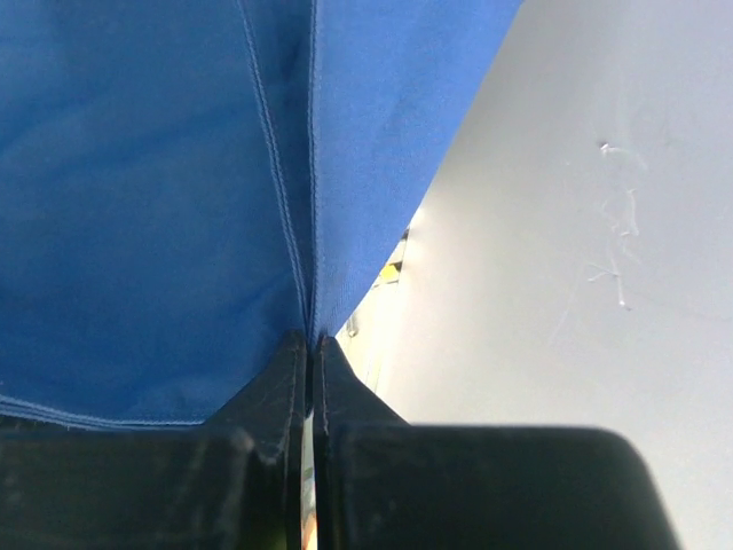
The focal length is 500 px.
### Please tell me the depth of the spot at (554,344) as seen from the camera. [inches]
12.8 in or so.

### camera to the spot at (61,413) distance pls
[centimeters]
Somewhere near 15.6 cm.

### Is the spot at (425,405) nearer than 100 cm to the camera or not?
Yes.

